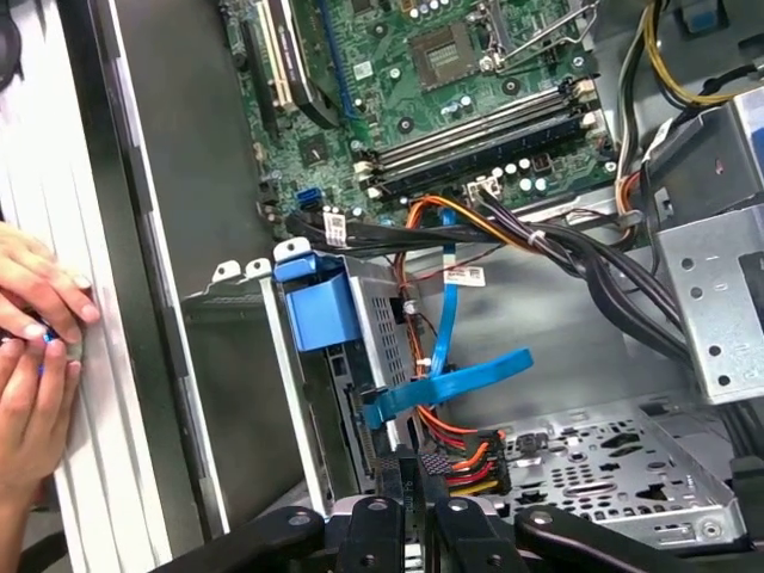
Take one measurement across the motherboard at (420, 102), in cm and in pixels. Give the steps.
Physical size ≈ 25.3 cm
Endpoints: (248, 119), (593, 85)
Size in pixels = √((593 − 248)² + (119 − 85)²) = 347 px
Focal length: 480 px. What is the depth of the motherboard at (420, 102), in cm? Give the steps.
Distance = focal length × physical size ÷ size in pixels = 480 × 25.3 ÷ 347 = 35.0 cm
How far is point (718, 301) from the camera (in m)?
0.157
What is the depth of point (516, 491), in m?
0.240
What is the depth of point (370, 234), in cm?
27.6
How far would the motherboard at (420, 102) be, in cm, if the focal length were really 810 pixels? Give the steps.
Distance = focal length × physical size ÷ size in pixels = 810 × 25.3 ÷ 347 = 59.1 cm
